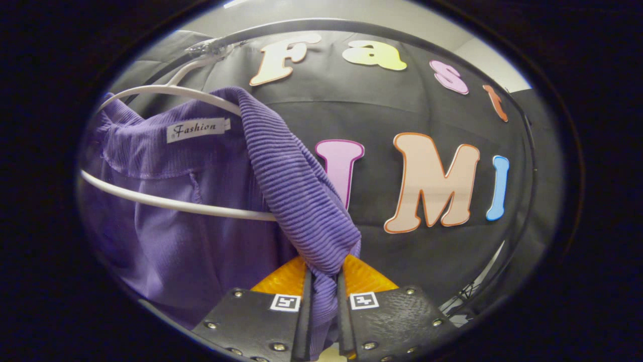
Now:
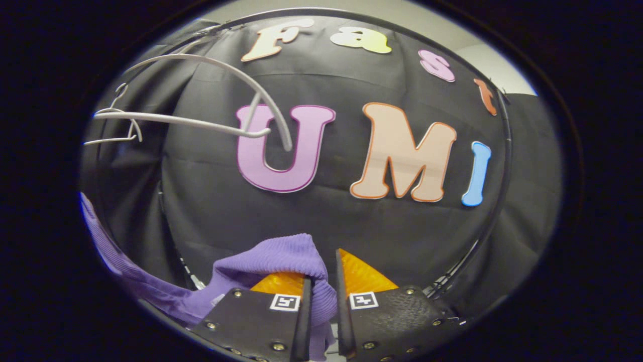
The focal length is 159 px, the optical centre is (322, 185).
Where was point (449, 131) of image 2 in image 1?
[474, 151]
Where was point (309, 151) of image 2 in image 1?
[339, 191]
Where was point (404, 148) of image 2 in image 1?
[434, 177]
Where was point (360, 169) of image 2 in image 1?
[394, 206]
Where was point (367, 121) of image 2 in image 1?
[398, 154]
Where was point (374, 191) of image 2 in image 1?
[407, 225]
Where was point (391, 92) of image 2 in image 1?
[417, 117]
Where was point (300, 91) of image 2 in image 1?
[322, 122]
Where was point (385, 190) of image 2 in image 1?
[417, 222]
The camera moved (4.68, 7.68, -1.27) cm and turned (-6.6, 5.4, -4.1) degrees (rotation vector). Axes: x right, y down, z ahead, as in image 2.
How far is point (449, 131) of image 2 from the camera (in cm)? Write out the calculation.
Same point in image 1: (474, 151)
Lens distortion: too large to triangulate
Depth by eye ≈ 40.1 cm
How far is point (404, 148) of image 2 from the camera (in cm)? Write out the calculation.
Same point in image 1: (434, 177)
Lens distortion: too large to triangulate
Depth by eye ≈ 41.8 cm
